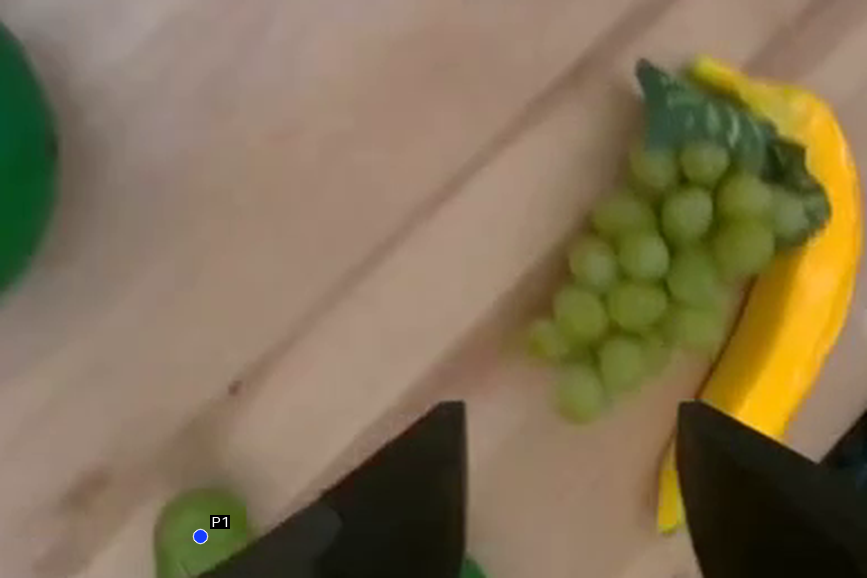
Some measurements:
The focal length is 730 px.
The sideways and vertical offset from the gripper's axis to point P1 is four inches to the left and three inches down.
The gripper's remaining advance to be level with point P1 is three inches.
